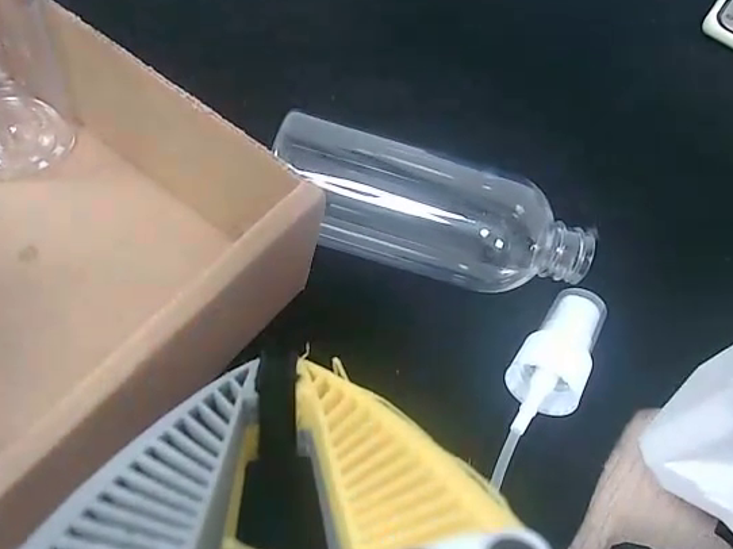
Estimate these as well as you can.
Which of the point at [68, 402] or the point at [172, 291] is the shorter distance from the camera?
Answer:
The point at [68, 402].
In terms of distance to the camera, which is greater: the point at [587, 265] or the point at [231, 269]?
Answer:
The point at [587, 265].
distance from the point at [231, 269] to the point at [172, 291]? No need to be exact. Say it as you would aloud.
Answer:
Sixty-seven millimetres.
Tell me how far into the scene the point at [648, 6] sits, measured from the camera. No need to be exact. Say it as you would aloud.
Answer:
Three hundred seventy-two millimetres.
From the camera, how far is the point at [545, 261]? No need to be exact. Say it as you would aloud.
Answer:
Two hundred forty-three millimetres.
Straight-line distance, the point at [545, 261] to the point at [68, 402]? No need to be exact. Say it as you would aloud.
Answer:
One hundred seventy-eight millimetres.
